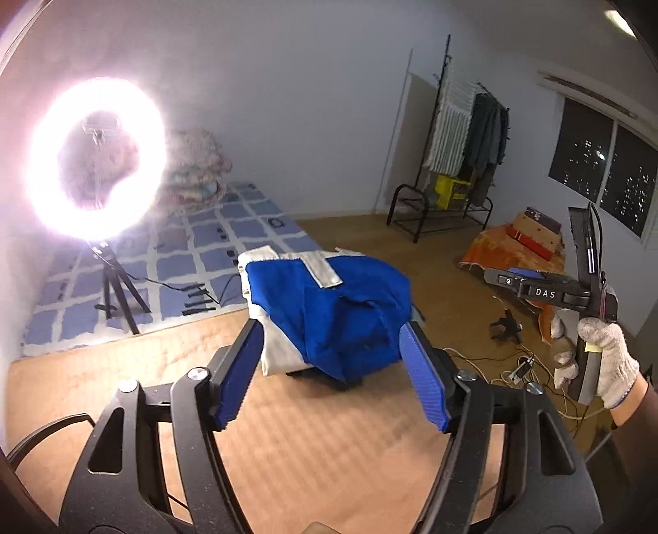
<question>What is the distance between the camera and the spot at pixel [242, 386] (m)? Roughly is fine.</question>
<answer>Approx. 0.08 metres</answer>
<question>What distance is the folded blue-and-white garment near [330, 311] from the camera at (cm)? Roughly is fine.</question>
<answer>Approx. 42 centimetres</answer>
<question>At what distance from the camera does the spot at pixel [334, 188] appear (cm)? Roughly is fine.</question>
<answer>Approx. 191 centimetres</answer>
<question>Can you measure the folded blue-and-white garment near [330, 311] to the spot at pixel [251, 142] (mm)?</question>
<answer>Approx. 1291 millimetres</answer>
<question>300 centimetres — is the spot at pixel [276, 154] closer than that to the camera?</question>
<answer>Yes</answer>
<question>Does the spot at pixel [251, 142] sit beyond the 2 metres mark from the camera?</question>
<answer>No</answer>
